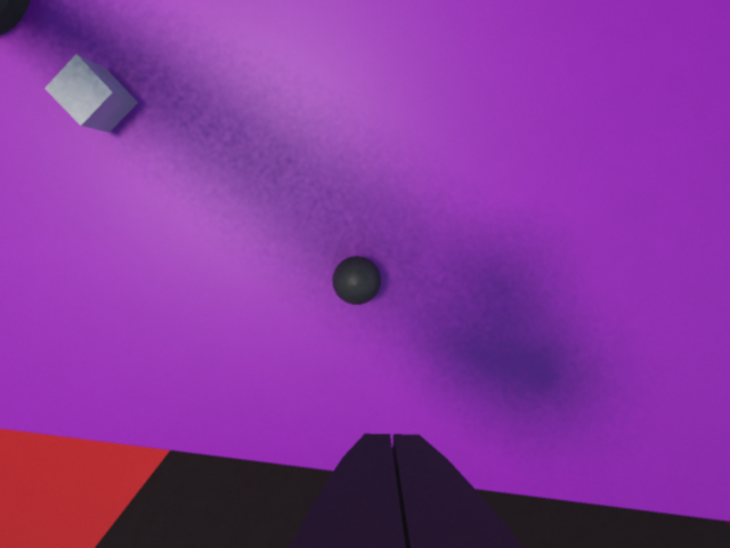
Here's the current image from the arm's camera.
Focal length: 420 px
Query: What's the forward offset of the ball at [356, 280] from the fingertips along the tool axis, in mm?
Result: 215 millimetres
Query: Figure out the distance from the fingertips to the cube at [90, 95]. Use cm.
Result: 33.2 centimetres
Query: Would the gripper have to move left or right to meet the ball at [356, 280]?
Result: left
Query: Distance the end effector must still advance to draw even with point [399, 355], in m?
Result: 0.251 metres
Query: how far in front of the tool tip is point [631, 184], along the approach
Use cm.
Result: 25.3 centimetres
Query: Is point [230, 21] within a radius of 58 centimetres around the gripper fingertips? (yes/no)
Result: yes
